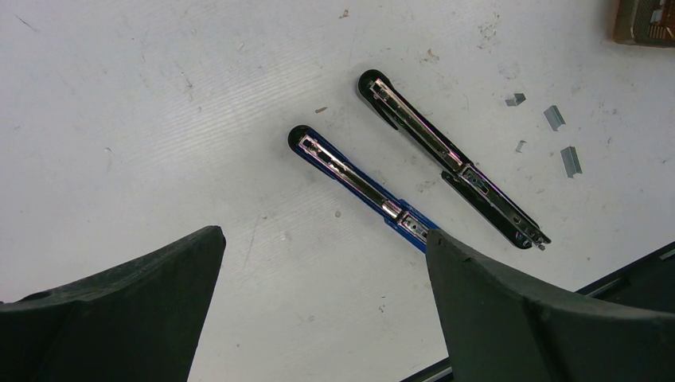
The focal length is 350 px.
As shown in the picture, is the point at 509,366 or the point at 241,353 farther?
the point at 241,353

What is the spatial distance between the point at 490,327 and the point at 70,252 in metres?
0.389

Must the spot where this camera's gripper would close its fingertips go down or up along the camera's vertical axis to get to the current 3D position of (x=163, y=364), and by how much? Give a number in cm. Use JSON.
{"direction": "down", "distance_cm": 3.2}

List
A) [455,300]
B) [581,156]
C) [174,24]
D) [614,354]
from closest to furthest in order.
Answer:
1. [614,354]
2. [455,300]
3. [174,24]
4. [581,156]

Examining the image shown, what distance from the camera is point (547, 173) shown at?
15.90 inches

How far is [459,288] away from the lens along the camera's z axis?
109 mm

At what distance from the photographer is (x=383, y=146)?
1.192 feet

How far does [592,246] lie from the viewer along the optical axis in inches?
17.29

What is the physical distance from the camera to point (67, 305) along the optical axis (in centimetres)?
6.4

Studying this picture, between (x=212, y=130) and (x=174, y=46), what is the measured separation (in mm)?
80

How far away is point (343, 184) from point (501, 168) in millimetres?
190

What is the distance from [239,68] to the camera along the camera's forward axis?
0.323 metres

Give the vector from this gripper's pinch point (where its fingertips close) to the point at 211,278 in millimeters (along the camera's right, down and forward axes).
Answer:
(-45, 16, -12)

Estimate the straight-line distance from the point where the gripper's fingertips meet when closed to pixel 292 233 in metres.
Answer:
0.224

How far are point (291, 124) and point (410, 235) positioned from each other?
0.168 metres

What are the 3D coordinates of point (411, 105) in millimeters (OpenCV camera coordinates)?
(73, -87, 334)

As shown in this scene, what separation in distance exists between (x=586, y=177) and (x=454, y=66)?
8.68 inches

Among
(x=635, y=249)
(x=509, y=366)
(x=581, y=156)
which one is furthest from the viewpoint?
(x=635, y=249)

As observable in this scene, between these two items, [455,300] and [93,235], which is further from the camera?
[93,235]

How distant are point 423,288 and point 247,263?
208 mm

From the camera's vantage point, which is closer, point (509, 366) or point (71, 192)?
point (509, 366)

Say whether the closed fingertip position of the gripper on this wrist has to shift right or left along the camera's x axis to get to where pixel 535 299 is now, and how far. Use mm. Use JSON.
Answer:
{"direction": "right", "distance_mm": 48}

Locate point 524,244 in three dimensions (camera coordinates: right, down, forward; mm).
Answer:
(225, 59, 408)

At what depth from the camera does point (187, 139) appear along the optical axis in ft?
1.080

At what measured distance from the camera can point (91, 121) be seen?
1.022ft

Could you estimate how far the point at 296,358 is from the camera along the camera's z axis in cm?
40.4

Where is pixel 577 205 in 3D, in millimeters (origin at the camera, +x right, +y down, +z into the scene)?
(299, 13, 421)
